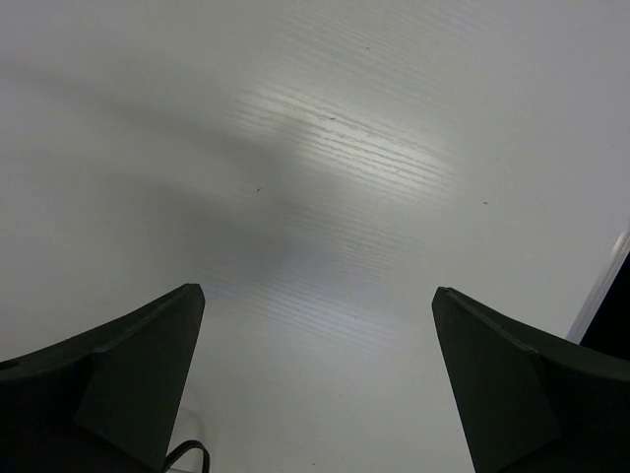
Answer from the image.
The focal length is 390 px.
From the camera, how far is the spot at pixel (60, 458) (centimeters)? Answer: It's roughly 7.0 cm from the lens.
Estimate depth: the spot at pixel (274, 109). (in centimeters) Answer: It's about 24.6 cm away.
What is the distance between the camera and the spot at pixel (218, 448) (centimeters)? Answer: The spot at pixel (218, 448) sits about 30.7 cm away.
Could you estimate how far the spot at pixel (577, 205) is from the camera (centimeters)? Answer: Looks like 28.0 cm.
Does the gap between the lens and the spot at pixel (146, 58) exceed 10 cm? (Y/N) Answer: Y
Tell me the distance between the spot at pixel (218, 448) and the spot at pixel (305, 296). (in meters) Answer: Best guess: 0.147 m.
